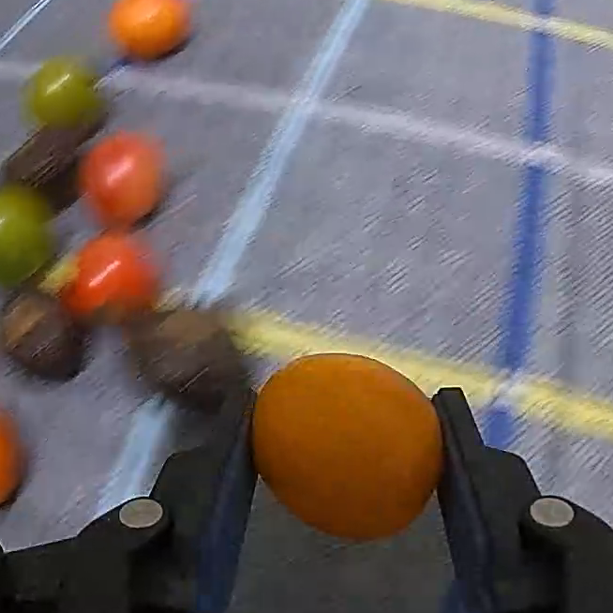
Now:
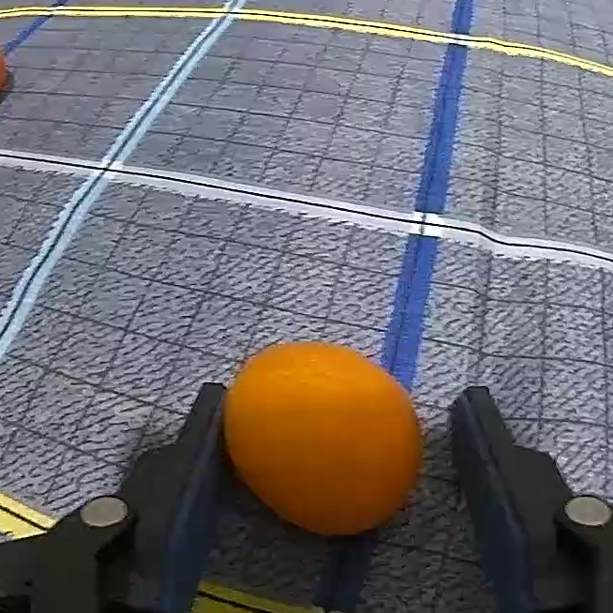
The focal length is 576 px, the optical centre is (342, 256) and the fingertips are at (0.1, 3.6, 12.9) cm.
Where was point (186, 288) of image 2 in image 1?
[383, 188]
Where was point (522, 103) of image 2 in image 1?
[592, 73]
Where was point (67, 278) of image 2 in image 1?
[292, 178]
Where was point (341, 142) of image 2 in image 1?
[472, 93]
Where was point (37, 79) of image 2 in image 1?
[212, 28]
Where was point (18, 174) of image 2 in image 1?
[225, 102]
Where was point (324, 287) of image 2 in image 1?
[475, 188]
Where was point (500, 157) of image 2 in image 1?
[580, 111]
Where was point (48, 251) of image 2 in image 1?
[270, 159]
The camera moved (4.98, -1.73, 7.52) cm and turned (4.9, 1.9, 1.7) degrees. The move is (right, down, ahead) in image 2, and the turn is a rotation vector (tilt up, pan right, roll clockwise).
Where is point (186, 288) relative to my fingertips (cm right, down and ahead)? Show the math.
In image 1: (383, 188)
Lens distortion: small
Without the rotation = (383, 188) rotated by (-4.9, -1.9, -1.7) degrees = (362, 237)
Disparity in x = 362 - 186 = 176 px
Pixels from centre = 362 - 342 = 20 px
Depth = (focal length * move right - pixels from centre * move ahead) / disparity = (576 * 4.98 - 20 * 7.52) / 176 = (2868.48 - 150.4) / 176 = 2718.08 / 176 = 15.4 cm
Right of the camera = (x - centre x) * depth / focal length = (186 - 342) * 15.4 / 576 = -4.2 cm
Down from the camera = (y - centre y) * depth / focal length = (288 - 256) * 15.4 / 576 = 0.9 cm
Offset = (right, down, depth) - fingertips = (-4.2, 0.9, 15.4) - (0.1, 3.6, 12.9) = (-4.3, -2.7, 2.5) cm
Would closing now pinch that exact spot? no
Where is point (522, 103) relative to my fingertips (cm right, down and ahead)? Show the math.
In image 1: (592, 73)
Lens distortion: too large to triangulate
Depth by eye ~ 20.0 cm
Right of the camera ~ 6.7 cm
Down from the camera ~ -5.7 cm
Offset = (right, down, depth) - fingertips = (6.7, -5.7, 20.0) - (0.1, 3.6, 12.9) = (6.6, -9.3, 7.1) cm
Would closing now pinch that exact spot? no
